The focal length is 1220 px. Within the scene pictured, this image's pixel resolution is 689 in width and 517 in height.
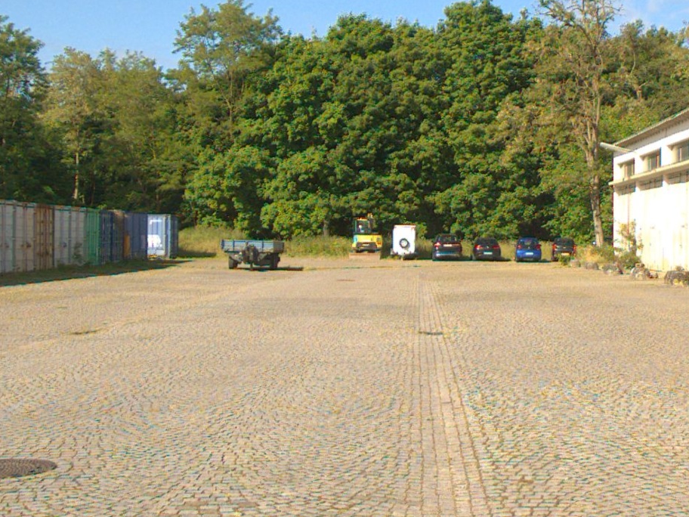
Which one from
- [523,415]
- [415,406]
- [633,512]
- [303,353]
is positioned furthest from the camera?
[303,353]

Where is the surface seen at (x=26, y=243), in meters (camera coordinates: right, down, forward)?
(-11.57, -0.55, 45.59)

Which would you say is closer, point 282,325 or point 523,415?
point 523,415

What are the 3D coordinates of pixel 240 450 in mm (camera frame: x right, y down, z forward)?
(-752, 1329, 9035)

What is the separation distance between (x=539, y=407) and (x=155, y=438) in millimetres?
3573

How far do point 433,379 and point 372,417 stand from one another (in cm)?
328

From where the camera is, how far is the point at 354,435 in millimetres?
9665

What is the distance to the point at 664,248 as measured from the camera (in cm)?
4741

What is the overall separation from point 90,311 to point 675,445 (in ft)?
67.4

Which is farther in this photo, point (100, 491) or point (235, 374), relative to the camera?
point (235, 374)

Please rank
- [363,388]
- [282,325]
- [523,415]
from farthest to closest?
[282,325], [363,388], [523,415]

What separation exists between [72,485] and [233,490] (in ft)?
3.63

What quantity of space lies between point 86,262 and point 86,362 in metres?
39.1

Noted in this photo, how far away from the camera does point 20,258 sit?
4515 cm

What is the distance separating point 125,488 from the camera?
763cm

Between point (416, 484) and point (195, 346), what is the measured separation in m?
10.3

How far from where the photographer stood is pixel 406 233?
77507 mm

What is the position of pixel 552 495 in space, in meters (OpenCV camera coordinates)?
(1.26, 1.37, 7.34)

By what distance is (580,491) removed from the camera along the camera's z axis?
7.42m

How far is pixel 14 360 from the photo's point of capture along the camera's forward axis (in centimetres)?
1685

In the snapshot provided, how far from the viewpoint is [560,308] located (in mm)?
25725

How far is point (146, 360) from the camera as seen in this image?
15932mm

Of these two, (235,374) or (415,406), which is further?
(235,374)
